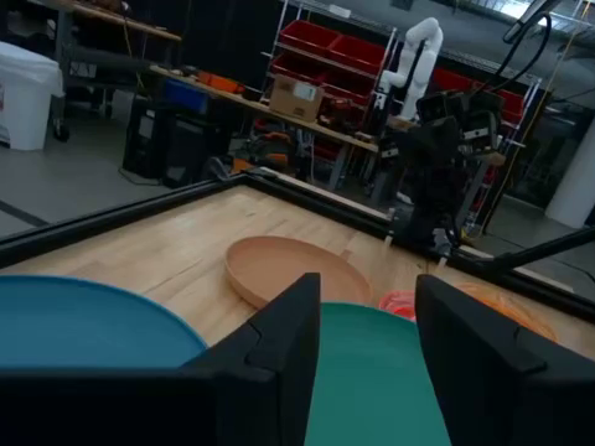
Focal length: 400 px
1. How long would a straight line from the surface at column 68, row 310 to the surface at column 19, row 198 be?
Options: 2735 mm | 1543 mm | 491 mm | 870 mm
2735 mm
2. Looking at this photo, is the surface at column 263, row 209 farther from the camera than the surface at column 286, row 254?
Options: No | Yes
Yes
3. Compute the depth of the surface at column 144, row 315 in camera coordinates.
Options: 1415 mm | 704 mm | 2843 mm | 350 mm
350 mm
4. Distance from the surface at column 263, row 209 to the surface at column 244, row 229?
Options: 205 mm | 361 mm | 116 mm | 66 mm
116 mm
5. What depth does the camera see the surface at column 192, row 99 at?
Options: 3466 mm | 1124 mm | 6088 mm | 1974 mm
3466 mm
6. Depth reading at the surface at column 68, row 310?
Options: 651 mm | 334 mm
334 mm
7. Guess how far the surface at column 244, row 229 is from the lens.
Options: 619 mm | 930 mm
619 mm
